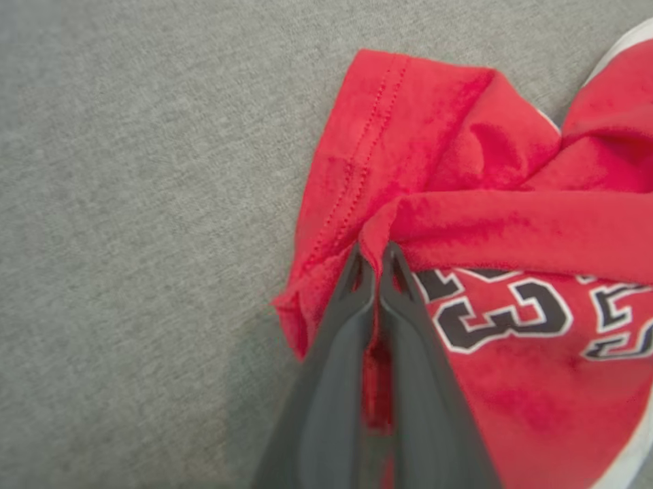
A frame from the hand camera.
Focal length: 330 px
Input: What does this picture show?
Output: Two dark gripper fingers are pinching a fold of a crumpled red garment with black and white lettering on a grey surface.
Input: How far is the garment at 543,224 from where the picture was taken? Reply in plain English.
Output: Approximately 8.5 centimetres.
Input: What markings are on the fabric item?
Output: It has black characters outlined in white, including what looks like a 3.
Input: How far from the camera would you say the spot at 575,263 is? Reply in plain English.
Output: Its depth is about 7.9 centimetres.
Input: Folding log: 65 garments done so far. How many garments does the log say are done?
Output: 65 garments
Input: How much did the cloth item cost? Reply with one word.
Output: Unknown
